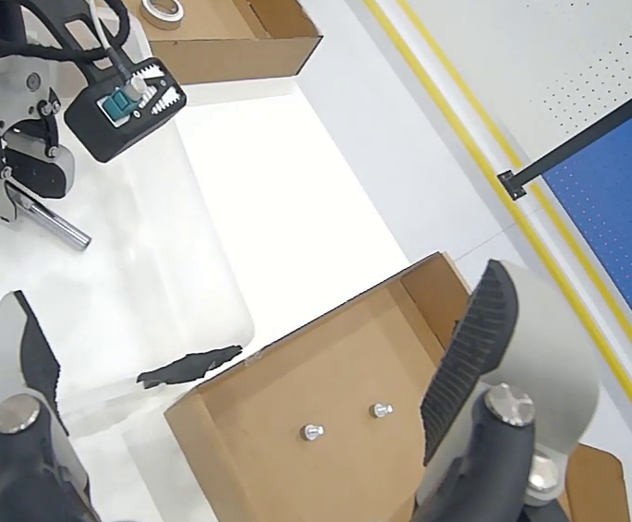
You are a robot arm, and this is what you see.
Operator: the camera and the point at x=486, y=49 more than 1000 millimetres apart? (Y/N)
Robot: Y
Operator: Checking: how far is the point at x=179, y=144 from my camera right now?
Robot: The point at x=179, y=144 appears at a camera distance of 324 millimetres.
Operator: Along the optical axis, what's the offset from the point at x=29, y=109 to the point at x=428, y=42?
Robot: Subtracting the depth of the point at x=29, y=109 from that of the point at x=428, y=42 gives 1787 millimetres.
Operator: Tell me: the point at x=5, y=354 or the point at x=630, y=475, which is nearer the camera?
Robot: Of the point at x=5, y=354 and the point at x=630, y=475, nearest the camera position is the point at x=5, y=354.
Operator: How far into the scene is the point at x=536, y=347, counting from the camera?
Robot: The camera sees the point at x=536, y=347 at a depth of 87 millimetres.
